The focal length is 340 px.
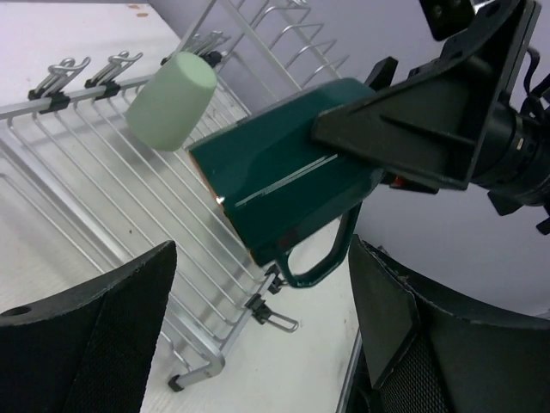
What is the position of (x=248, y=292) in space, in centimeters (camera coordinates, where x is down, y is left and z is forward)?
(11.4, 4.4, 46.2)

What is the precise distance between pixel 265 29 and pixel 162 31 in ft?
0.642

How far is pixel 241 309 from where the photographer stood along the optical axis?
447 millimetres

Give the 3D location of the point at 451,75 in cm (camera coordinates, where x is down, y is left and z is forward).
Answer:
(-7.0, -8.9, 17.3)

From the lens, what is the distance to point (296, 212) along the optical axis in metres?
0.169

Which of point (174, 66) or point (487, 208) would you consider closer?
point (174, 66)

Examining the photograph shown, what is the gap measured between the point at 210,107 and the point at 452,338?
0.609 metres

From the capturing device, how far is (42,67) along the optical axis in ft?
1.385

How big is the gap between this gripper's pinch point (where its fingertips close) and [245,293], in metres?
0.328

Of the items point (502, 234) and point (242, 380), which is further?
point (502, 234)

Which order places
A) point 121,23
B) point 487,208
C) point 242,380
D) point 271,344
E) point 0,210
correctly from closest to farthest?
point 0,210 < point 242,380 < point 271,344 < point 121,23 < point 487,208

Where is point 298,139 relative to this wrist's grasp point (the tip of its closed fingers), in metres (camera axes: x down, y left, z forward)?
(-0.060, -0.018, 0.024)

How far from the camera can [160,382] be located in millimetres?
335

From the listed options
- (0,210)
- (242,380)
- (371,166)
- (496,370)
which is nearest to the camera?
(496,370)

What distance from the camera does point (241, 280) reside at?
18.36 inches

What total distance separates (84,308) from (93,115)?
1.404 feet

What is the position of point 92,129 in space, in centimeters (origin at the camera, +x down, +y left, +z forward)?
(-10.1, 23.8, 42.0)

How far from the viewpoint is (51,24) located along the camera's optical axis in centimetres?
46.5

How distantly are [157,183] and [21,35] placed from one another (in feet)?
0.824

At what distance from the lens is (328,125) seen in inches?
6.54

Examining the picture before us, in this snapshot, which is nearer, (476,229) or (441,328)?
(441,328)

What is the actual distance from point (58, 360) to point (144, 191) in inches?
15.11

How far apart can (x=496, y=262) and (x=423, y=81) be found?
66.2cm

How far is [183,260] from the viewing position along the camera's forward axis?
0.422 m

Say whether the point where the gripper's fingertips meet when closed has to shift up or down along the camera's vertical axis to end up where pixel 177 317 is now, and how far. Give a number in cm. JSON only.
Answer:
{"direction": "down", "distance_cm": 6.7}

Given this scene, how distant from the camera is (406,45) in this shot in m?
0.573

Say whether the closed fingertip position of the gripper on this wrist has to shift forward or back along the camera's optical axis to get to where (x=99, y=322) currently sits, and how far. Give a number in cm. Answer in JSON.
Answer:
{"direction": "back", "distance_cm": 5.7}
